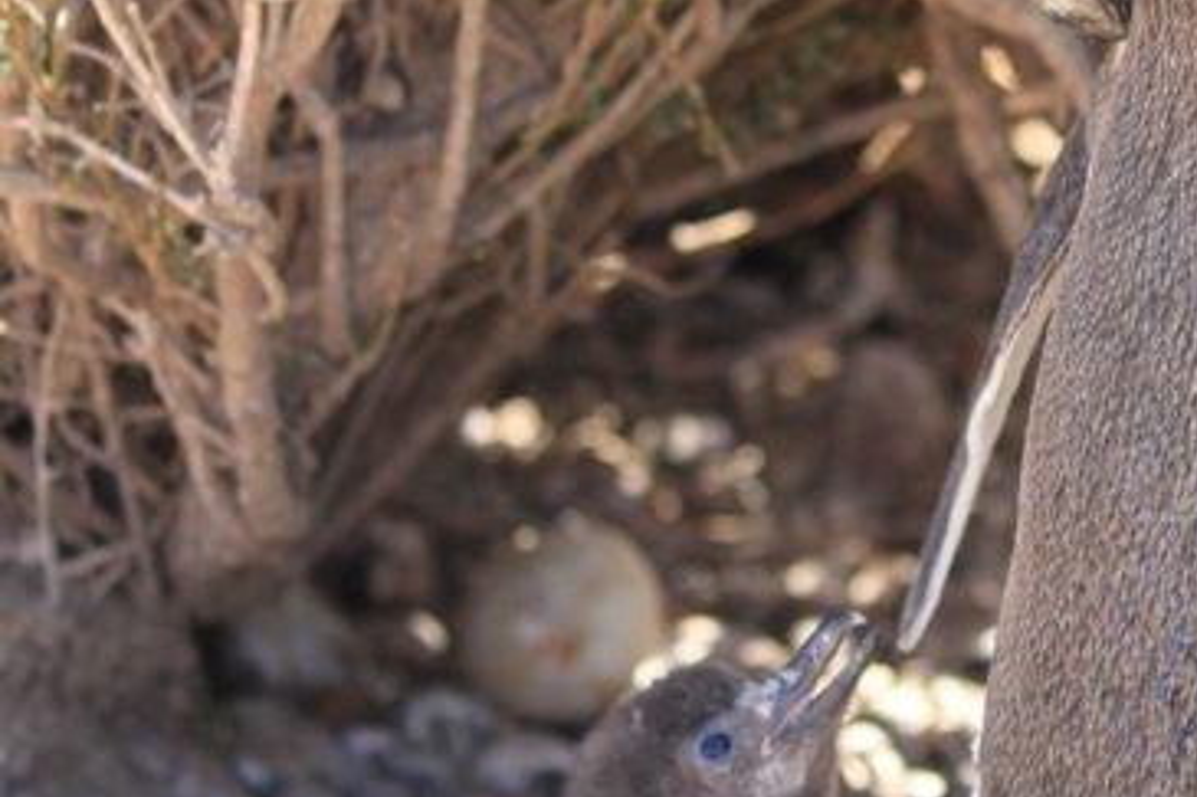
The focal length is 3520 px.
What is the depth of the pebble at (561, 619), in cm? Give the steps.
Edges: (566, 512), (566, 728)
Actual span ≈ 26.2 cm
Span in the image = 728 - 512 = 216 px
Distance from the camera = focal length · actual span / span in the image = 3520 · 26.2 / 216 = 427.0 cm
